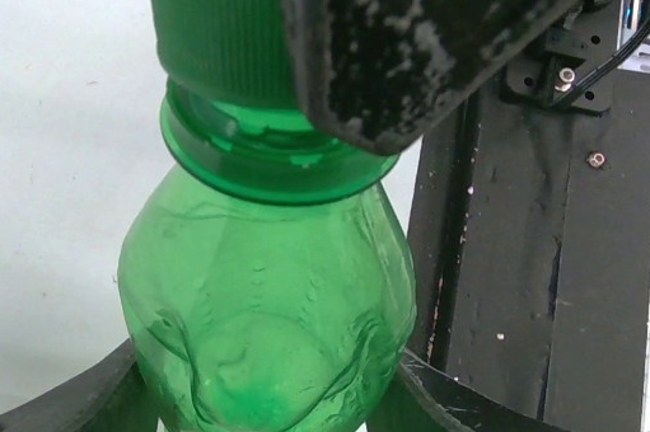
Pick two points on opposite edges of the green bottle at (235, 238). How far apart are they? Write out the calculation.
Real size ≈ 5.4 cm
Endpoints: (126, 238), (403, 238)
Size in the image = 403 - 126 = 277 px
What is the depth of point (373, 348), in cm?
9.4
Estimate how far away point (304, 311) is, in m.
0.09
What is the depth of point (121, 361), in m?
0.11
